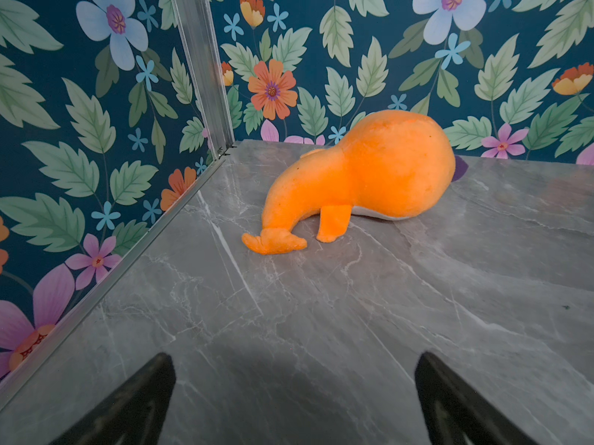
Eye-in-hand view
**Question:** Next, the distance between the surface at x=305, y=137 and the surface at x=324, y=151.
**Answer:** around 206 millimetres

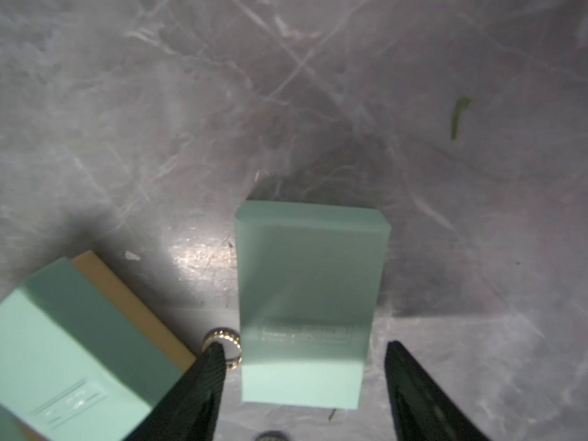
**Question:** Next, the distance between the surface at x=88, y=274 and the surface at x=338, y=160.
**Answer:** around 104 millimetres

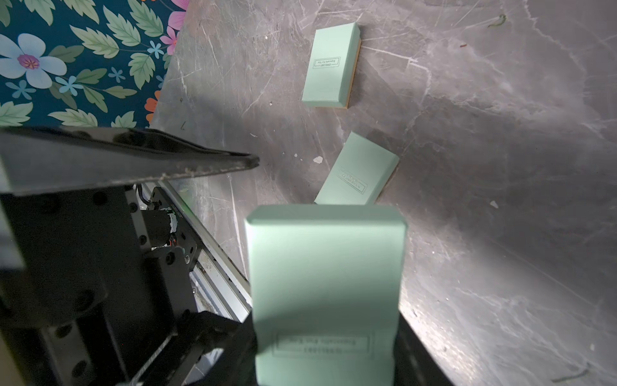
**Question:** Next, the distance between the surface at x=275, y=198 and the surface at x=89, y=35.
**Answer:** around 537 millimetres

